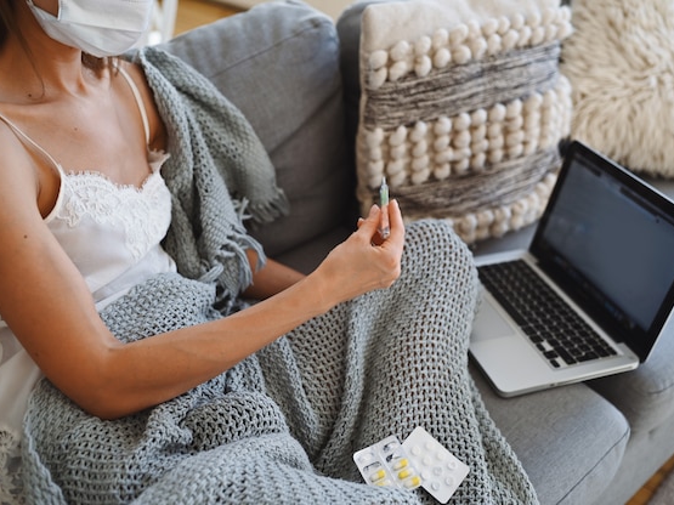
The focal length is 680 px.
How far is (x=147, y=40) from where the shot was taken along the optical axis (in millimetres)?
2088

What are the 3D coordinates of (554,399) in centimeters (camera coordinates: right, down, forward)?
(35, 24, 109)

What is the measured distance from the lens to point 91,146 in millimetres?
948

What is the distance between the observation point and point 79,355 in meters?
0.78

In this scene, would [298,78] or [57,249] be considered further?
[298,78]

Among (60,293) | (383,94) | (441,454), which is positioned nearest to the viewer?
(60,293)

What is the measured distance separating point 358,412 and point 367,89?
0.57 meters

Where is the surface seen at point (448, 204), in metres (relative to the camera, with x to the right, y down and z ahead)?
(0.22, -0.10, 1.35)

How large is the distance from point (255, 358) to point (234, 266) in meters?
0.19

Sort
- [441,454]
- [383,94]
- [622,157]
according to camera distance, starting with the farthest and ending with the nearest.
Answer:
[622,157] > [383,94] > [441,454]

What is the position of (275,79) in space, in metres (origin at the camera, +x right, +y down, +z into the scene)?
(-0.12, -0.33, 1.28)

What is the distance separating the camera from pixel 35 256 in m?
0.76

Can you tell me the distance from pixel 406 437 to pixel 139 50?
2.49ft

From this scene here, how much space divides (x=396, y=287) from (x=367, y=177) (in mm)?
283

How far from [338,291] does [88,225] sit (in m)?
0.34

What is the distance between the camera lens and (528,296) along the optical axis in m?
1.26

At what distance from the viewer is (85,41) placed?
34.1 inches

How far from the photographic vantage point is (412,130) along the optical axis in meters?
1.24

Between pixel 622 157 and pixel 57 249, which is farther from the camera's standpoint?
pixel 622 157

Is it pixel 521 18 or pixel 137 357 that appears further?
pixel 521 18

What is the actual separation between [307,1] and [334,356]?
2.14 metres

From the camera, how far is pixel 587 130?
57.7 inches

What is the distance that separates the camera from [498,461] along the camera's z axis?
37.5 inches
